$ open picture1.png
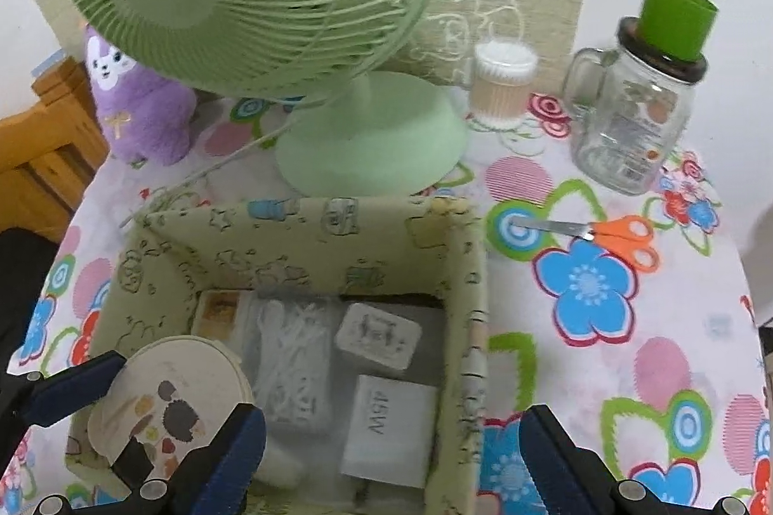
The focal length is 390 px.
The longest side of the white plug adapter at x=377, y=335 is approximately 4.0 cm.
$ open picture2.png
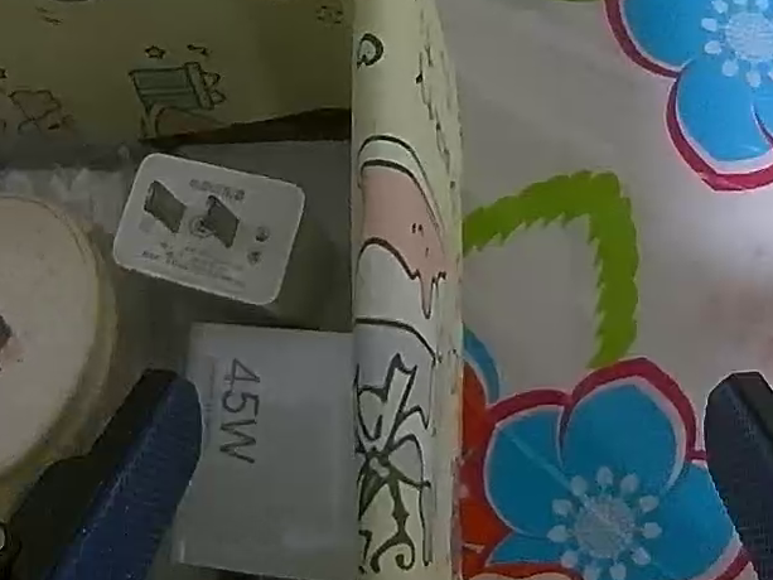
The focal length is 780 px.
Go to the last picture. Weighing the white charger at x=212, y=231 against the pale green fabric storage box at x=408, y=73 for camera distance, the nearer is the pale green fabric storage box.
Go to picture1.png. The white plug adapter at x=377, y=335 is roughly 2.6 cm across.
